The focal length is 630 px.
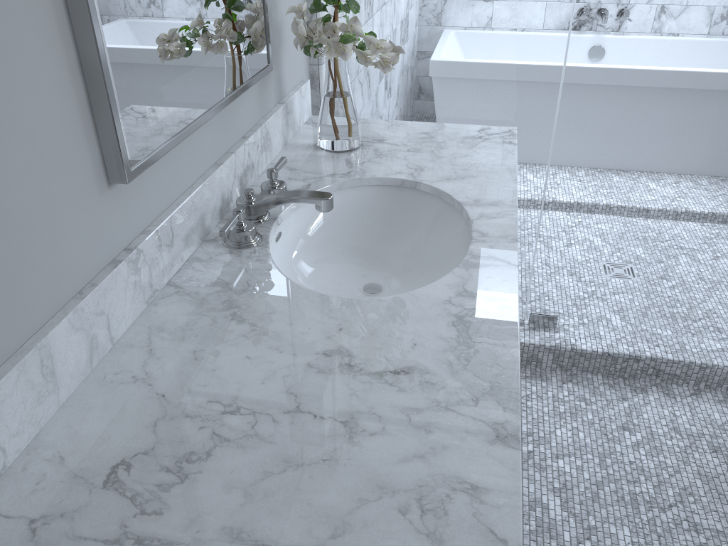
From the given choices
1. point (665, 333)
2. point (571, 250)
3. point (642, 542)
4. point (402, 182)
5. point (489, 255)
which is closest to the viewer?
point (489, 255)

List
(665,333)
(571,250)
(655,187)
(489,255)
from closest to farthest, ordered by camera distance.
(489,255)
(665,333)
(571,250)
(655,187)

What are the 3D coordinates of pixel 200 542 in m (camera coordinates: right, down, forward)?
(-0.18, 0.29, 0.69)

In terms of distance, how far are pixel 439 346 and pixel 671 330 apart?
10.4 ft

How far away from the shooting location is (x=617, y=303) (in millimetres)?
3765

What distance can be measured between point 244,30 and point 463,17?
15.6ft

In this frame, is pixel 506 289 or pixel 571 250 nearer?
pixel 506 289

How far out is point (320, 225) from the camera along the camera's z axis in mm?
1495

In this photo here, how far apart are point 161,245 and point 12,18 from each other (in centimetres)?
44

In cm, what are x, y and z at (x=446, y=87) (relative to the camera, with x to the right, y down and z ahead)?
(66, -149, 506)

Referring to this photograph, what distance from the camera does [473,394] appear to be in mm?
882

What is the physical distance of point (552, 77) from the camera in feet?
15.3

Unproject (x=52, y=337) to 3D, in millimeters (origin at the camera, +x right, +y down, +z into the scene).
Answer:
(-411, 85, 832)

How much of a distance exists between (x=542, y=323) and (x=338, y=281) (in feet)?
3.74

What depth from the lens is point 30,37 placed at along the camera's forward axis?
0.77 metres

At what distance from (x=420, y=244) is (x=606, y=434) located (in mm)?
1006

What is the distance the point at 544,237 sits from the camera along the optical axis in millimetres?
4229

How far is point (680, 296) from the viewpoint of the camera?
3.76 m

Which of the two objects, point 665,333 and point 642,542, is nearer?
point 642,542

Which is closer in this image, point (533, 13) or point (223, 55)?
point (223, 55)

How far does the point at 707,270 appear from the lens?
12.8 ft

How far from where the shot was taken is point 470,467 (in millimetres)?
772

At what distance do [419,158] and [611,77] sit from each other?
3.50m
